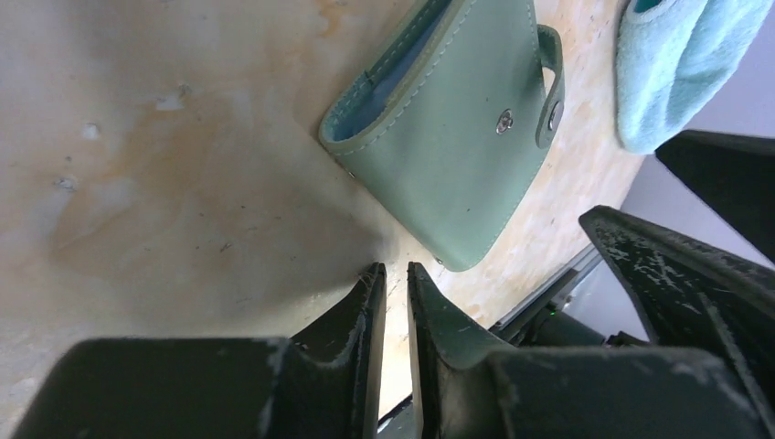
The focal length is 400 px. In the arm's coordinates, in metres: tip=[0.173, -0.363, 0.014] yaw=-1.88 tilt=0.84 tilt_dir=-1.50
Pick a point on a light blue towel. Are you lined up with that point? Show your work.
Light blue towel: at (679, 54)
Spot straight below the gripper: (383, 263)
Error right in the image ≈ 0.285 m
Error up in the image ≈ 0.042 m
Image right, in the arm's axes = (cos(yaw), sin(yaw)) = (cos(-1.88), sin(-1.88)) = (-0.304, -0.953)
Image up, in the arm's axes = (-sin(yaw), cos(yaw)) = (0.953, -0.304)
Move = error right * image right + error up * image up = 0.285 * (-0.304, -0.953) + 0.042 * (0.953, -0.304) = (-0.047, -0.284) m
Target = tip + move = (0.173, -0.363) + (-0.047, -0.284) = (0.126, -0.647) m
Length of the move = sqrt((-0.047)^2 + (-0.284)^2) = 0.288 m
Lined up (within 0.02 m)? 0.288 >= 0.02, so no
